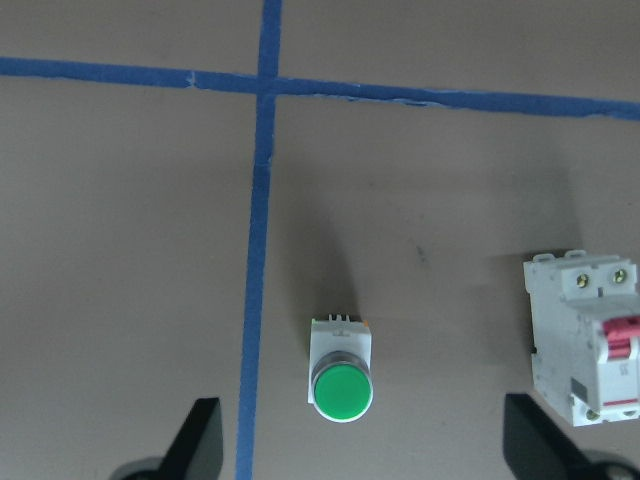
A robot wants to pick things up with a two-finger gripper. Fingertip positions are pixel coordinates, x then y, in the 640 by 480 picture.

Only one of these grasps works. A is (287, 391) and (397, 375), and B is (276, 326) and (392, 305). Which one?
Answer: A

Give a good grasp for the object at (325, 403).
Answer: [[286, 360], [391, 364]]

